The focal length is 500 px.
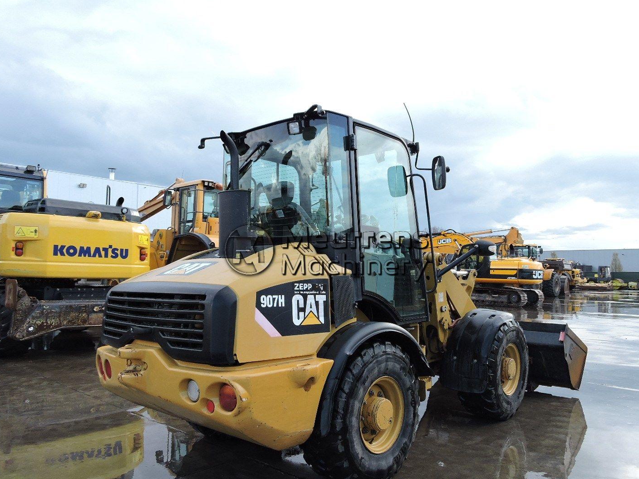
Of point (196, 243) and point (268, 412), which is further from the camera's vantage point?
point (196, 243)

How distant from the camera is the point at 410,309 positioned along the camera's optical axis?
4167mm

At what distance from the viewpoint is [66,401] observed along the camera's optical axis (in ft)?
17.9

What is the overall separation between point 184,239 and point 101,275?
4.33 metres

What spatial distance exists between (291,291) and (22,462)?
2.62 m

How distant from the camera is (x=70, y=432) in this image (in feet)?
14.7

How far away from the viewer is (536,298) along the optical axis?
60.9 ft

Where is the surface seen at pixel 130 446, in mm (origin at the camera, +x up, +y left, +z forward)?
(-1727, 1578, 4129)

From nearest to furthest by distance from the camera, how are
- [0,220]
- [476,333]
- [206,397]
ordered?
[206,397], [476,333], [0,220]

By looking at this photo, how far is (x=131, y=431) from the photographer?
4.51 m

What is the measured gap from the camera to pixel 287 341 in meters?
2.96

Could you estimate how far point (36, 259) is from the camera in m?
7.44

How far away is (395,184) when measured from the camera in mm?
4198

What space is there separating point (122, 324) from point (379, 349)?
1770mm

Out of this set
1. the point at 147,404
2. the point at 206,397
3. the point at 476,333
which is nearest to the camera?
the point at 206,397

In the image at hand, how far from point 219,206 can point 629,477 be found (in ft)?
11.4

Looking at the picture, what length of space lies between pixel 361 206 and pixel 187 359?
166 cm

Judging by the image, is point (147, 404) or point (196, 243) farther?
point (196, 243)

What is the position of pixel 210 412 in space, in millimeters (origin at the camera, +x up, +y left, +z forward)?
(-952, 598, 2725)

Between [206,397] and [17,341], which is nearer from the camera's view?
[206,397]

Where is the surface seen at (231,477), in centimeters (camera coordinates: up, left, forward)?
(-171, 63, 352)

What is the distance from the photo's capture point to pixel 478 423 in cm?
471

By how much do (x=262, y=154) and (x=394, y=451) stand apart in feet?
7.92
